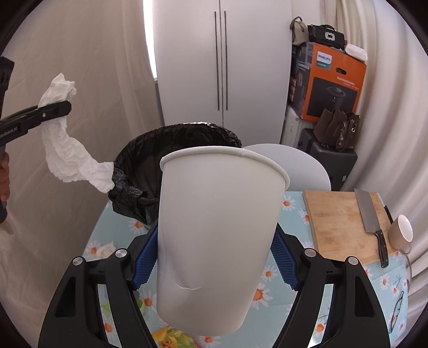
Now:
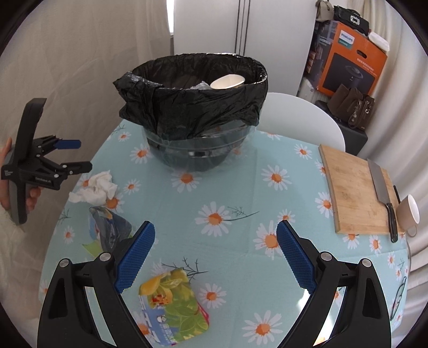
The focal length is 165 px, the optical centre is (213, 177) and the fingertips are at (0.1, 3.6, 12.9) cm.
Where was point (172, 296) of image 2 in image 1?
[177, 342]
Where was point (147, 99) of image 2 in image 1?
[133, 205]
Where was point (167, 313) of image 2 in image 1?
out of view
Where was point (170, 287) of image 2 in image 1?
[175, 336]
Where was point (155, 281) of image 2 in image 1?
[163, 331]
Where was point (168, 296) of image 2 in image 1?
[174, 342]
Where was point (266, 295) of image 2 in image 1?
[254, 336]
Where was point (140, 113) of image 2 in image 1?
[129, 213]
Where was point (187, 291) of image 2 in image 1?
[188, 338]
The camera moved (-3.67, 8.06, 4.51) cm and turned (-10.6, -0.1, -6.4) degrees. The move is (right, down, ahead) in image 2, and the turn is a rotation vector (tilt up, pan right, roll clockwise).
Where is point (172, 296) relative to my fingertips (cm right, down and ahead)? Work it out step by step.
In image 1: (177, 342)
Lens distortion: too large to triangulate
Depth ≈ 16.7 cm
Right of the camera ≈ -5.2 cm
Down from the camera ≈ 15.1 cm
From the fingertips = (right, down, depth) − fingertips = (-5.2, 15.1, 16.7) − (0.1, 3.6, 12.9) = (-5.3, 11.5, 3.8) cm
Is that point where the fingertips would close? no
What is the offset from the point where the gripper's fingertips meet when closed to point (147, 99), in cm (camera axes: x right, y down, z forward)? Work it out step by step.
In image 1: (133, 205)
Lens distortion: too large to triangulate
Depth ≈ 16.8 cm
Right of the camera ≈ -7.8 cm
Down from the camera ≈ -9.2 cm
From the fingertips = (right, down, depth) − fingertips = (-7.8, -9.2, 16.8) − (0.1, 3.6, 12.9) = (-7.9, -12.8, 3.9) cm
Is that point where the fingertips would close? no
